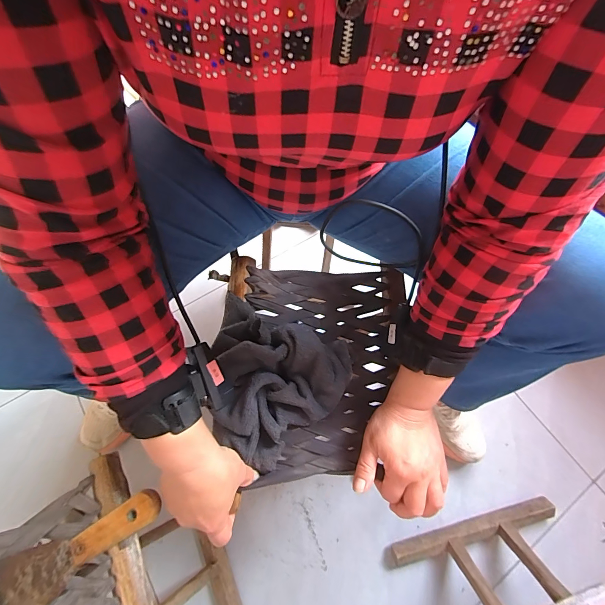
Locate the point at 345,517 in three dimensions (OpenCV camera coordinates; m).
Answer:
(0.082, 0.413, 0.614)

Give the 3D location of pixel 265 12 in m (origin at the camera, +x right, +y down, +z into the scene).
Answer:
(-0.017, -0.129, 0.143)

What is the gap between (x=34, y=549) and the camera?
0.34m

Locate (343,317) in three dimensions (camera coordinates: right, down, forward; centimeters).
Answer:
(5.7, 2.1, 45.0)

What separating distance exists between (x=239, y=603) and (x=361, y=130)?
73.2 centimetres

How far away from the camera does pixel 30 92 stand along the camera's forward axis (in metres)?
0.15

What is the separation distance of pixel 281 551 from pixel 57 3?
743 mm

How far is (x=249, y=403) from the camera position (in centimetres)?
36.2

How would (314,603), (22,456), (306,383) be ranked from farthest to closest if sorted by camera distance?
(22,456), (314,603), (306,383)

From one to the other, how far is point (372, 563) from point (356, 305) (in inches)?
19.48

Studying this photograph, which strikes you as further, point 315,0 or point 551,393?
point 551,393

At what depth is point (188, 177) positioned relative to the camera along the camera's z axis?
0.35 metres

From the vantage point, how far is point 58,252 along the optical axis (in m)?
0.20

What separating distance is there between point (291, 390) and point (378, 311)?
173mm

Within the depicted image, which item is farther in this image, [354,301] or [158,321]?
[354,301]

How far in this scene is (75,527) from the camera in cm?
34.3

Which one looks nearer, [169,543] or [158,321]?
[158,321]

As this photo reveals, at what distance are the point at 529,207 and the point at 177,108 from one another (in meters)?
0.24

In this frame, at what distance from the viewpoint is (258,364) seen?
388mm

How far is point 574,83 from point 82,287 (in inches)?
12.09

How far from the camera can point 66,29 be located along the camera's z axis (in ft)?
0.47

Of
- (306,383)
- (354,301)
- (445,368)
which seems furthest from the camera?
(354,301)

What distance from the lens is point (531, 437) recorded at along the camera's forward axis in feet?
2.23
